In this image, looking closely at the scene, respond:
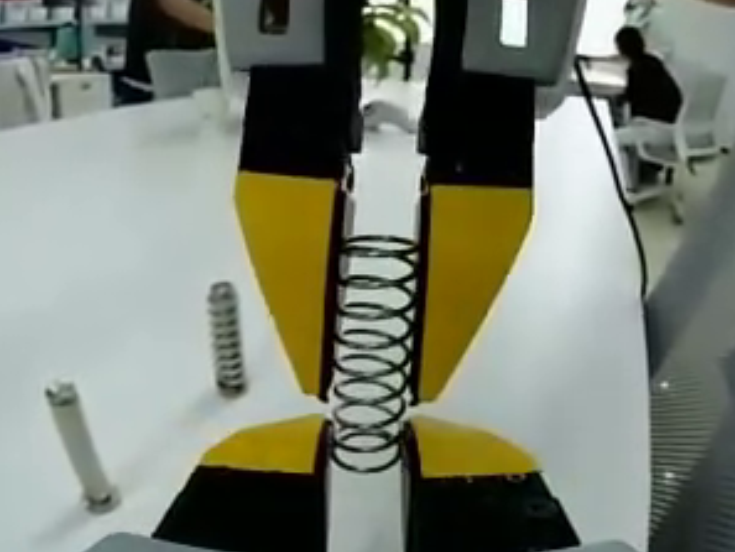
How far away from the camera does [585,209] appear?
54.5cm

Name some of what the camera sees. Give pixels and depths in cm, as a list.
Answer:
- spring [369,350]: 11.1 cm
- bare metal pin [80,444]: 16.1 cm

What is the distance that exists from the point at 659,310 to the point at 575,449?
0.517 feet

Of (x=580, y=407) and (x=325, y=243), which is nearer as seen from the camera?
(x=325, y=243)

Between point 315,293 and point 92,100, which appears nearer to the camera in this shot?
point 315,293

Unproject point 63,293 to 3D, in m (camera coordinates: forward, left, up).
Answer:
(0.334, 0.219, -0.021)

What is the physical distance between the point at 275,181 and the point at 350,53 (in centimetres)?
3.3

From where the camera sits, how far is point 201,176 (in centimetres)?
62.2

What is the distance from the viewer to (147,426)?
0.227 metres

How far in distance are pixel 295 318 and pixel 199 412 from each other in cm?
16.4

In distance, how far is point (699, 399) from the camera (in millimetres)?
232

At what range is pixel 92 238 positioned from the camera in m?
0.428

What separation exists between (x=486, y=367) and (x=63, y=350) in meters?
0.244

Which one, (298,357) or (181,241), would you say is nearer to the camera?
(298,357)

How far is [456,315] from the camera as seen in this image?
10.2 cm

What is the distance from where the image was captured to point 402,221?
0.496m

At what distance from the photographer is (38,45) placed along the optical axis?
3465mm

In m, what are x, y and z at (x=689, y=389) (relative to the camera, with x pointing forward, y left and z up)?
(0.246, -0.175, -0.071)
